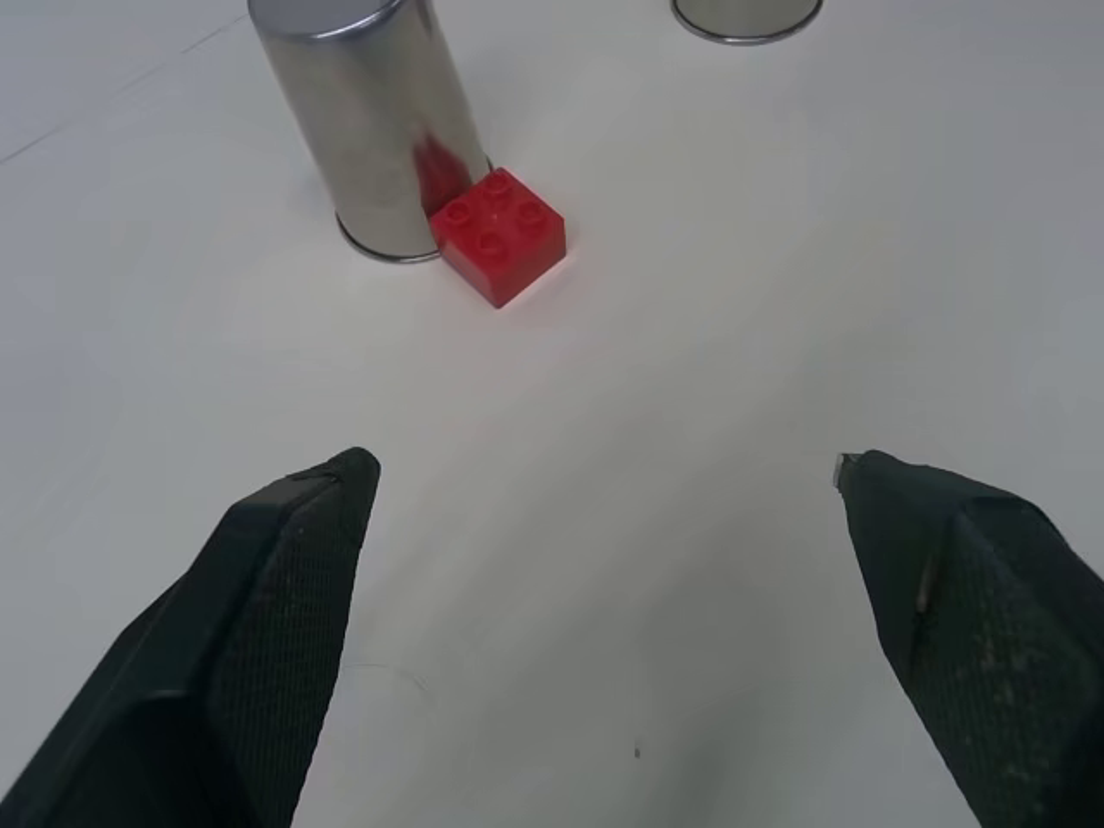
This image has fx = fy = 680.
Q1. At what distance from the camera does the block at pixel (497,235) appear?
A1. about 216 millimetres

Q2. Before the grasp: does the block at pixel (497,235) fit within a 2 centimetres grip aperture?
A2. no

